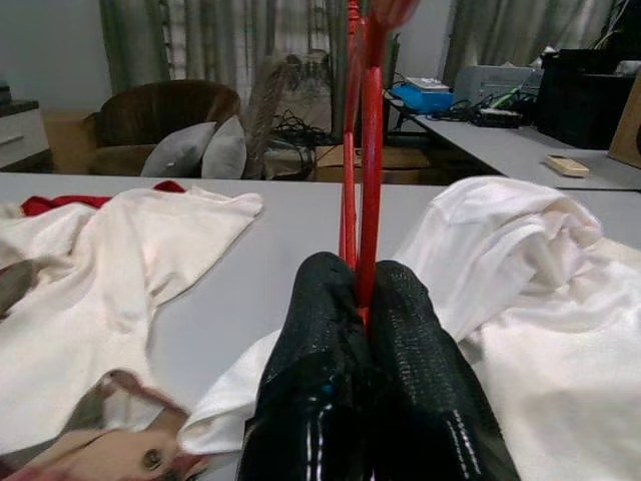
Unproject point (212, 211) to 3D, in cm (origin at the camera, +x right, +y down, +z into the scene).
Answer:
(-14.2, -3.4, 54.2)

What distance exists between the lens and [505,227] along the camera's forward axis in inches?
12.24

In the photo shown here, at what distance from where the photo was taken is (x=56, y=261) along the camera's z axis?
1.205ft

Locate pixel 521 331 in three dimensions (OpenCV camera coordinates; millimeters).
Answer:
(140, 65, 282)

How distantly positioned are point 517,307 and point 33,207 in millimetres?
526

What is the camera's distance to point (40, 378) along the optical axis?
0.920 ft

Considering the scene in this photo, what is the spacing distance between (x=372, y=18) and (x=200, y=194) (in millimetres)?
555

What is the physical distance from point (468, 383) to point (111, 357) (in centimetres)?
30.9

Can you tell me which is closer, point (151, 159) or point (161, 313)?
point (161, 313)

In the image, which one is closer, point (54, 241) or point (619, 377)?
point (619, 377)

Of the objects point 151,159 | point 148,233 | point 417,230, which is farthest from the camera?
point 151,159

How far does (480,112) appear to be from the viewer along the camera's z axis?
1.287 m

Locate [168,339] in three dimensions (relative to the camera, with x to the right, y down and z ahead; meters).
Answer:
(-0.127, 0.086, 0.342)

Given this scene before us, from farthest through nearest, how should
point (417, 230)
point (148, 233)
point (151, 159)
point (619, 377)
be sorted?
point (151, 159) > point (148, 233) > point (417, 230) > point (619, 377)

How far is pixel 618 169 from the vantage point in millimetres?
883

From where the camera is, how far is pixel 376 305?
0.078 m

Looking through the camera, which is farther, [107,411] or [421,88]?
[421,88]

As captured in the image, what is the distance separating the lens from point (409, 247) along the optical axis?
13.17 inches

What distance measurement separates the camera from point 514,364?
255 mm

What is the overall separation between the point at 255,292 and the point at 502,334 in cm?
23.3

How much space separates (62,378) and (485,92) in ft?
4.798

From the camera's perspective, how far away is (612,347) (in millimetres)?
266

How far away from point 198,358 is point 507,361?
0.226 meters
